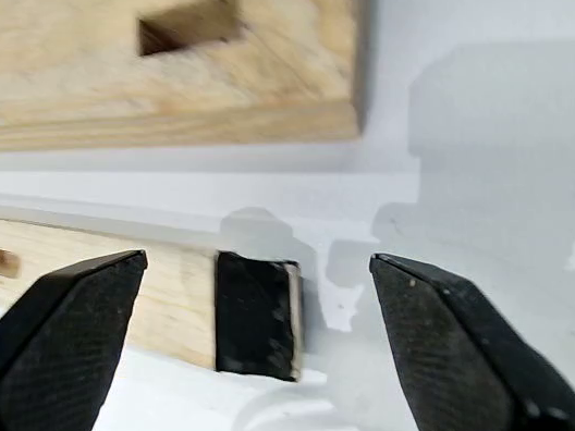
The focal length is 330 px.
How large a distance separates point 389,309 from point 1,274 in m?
0.167

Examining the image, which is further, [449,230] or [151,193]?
[151,193]

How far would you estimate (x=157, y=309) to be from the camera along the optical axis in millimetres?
113

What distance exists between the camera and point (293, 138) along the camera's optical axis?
12.1cm

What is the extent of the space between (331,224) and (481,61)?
0.064 meters

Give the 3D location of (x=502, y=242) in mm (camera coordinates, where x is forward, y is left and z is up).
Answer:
(99, -62, -8)

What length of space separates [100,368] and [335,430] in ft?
0.256

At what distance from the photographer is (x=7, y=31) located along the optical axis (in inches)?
5.32

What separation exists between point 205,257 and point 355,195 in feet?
0.182

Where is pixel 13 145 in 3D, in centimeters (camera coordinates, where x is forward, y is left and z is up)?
(16.0, 13.6, 3.5)

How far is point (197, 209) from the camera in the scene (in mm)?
133

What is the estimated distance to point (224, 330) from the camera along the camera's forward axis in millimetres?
105

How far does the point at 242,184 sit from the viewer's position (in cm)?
12.7

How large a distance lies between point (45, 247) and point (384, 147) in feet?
0.473

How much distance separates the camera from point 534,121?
0.100 meters

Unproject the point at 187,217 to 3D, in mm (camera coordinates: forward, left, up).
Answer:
(134, 41, -1)

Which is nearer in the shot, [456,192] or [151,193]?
[456,192]

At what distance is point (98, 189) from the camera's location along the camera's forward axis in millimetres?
149

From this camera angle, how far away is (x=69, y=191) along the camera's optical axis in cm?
15.5

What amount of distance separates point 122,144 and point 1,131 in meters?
0.053
